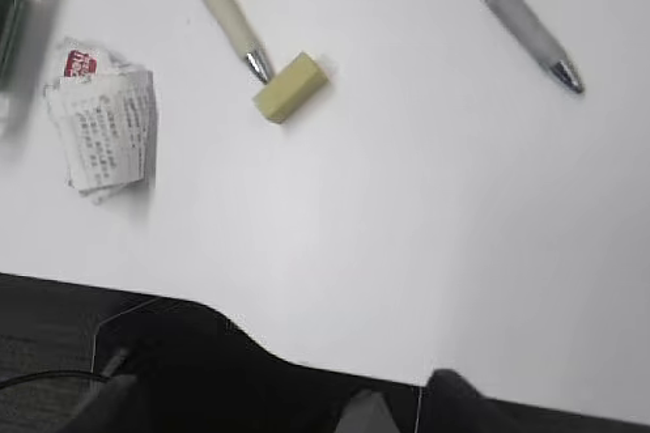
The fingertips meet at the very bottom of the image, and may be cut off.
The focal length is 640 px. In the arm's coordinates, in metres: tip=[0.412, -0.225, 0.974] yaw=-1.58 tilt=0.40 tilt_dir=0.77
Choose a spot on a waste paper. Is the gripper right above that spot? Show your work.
Waste paper: at (105, 130)
Going straight down, the gripper lands at: (391, 289)
Gap right in the picture ≈ -0.130 m
Gap up in the picture ≈ 0.073 m
Picture right, in the arm's axes = (cos(yaw), sin(yaw)) = (cos(-1.58), sin(-1.58)) = (-0.009, -1.000)
Picture up, in the arm's axes = (-sin(yaw), cos(yaw)) = (1.000, -0.009)
Move = gap right * picture right + gap up * picture up = -0.130 * (-0.009, -1.000) + 0.073 * (1.000, -0.009) = (0.074, 0.129) m
Target = tip + move = (0.412, -0.225) + (0.074, 0.129) = (0.486, -0.096) m
Length of the move = sqrt(0.074^2 + 0.129^2) = 0.149 m
Lined up (within 0.02 m)? 0.149 >= 0.02, so no
